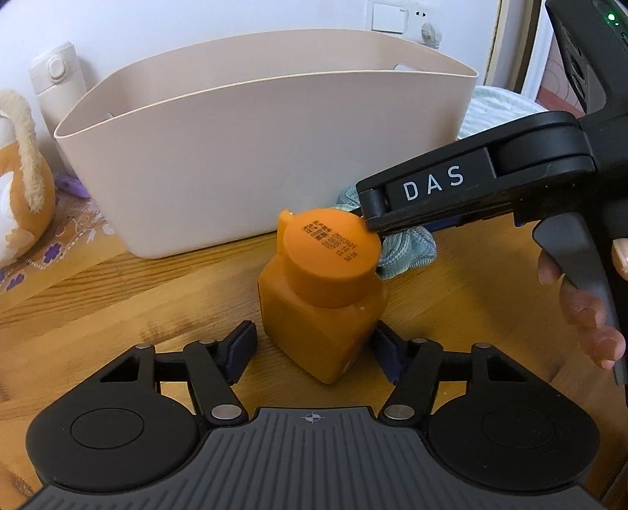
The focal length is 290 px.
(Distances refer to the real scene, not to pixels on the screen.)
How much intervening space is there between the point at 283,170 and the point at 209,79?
7.96 inches

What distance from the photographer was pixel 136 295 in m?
0.181

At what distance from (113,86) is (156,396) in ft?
0.925

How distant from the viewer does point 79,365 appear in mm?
143

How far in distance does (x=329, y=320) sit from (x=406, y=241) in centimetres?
7.6

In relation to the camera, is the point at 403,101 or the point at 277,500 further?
the point at 403,101

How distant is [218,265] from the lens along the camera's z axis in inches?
7.83

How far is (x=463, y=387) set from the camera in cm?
13.6

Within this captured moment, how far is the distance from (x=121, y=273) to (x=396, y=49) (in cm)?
33.7

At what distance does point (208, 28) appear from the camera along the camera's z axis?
0.277 m

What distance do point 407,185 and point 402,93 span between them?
88 millimetres

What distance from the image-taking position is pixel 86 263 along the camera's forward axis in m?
0.199

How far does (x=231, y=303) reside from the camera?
180mm

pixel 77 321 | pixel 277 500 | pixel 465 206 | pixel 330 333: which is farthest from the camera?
pixel 77 321

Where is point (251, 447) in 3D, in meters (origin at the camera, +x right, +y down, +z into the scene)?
(-0.012, 0.039, 0.049)

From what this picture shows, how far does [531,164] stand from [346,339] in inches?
3.35

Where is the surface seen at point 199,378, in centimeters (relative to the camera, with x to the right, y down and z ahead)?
(-3.3, 3.5, 7.6)

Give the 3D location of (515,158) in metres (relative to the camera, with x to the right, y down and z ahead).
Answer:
(0.058, -0.028, 0.066)

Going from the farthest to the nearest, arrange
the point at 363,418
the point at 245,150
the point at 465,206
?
the point at 245,150 → the point at 465,206 → the point at 363,418

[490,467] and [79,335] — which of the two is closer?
[490,467]

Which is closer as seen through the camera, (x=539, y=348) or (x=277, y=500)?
(x=277, y=500)

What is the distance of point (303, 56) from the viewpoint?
27.6cm

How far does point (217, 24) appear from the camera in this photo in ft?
0.914
